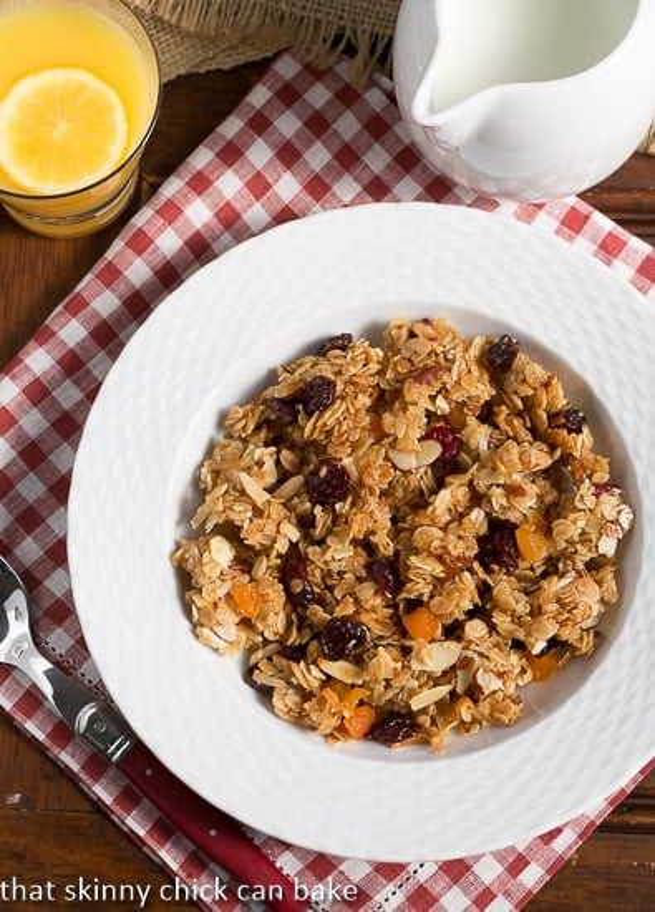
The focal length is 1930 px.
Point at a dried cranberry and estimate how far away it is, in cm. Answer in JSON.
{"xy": [295, 579], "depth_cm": 67.2}
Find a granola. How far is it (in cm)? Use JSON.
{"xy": [405, 534], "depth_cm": 67.6}
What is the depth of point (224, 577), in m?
0.673
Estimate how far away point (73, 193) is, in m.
0.706
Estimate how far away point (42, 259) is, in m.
0.753
